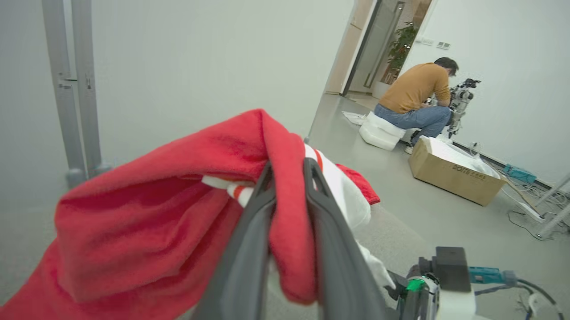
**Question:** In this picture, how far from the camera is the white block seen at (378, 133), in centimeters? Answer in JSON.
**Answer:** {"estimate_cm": 214.3}

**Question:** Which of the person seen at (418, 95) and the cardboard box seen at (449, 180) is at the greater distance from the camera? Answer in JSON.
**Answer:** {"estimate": "person"}

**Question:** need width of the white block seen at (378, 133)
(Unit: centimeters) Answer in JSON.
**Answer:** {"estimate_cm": 26.8}

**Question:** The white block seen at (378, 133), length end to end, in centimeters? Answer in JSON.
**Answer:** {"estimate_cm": 39.3}

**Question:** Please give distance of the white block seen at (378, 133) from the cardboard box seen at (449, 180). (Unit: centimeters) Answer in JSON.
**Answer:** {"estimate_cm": 72.6}

